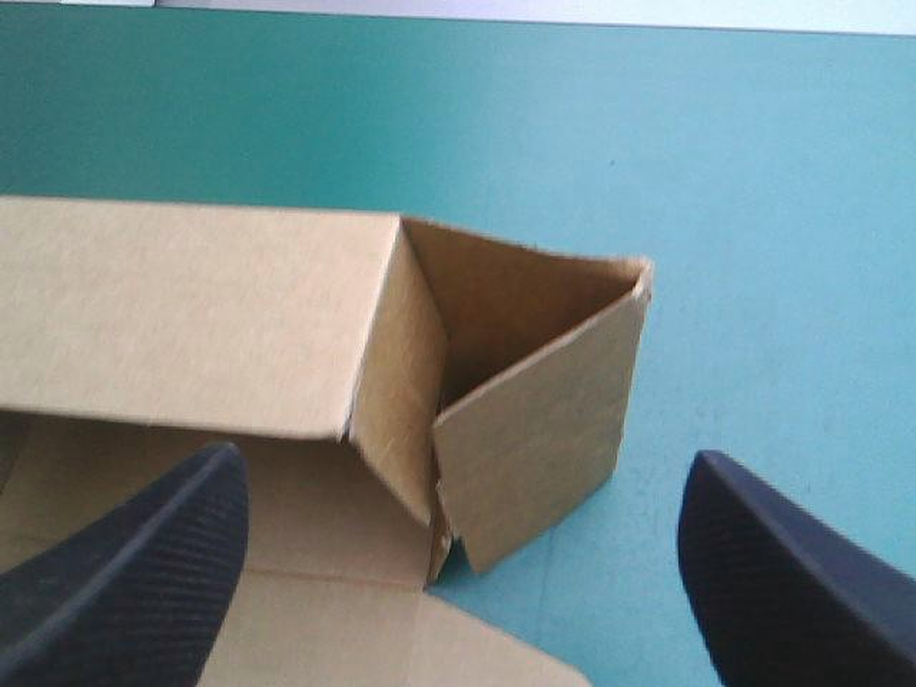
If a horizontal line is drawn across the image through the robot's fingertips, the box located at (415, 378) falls above it.
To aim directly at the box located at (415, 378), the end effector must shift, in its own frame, down.
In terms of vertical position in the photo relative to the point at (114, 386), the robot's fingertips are further down.
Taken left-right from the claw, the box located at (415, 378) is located 0.021 m to the left.
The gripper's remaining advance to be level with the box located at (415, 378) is 0.198 m.
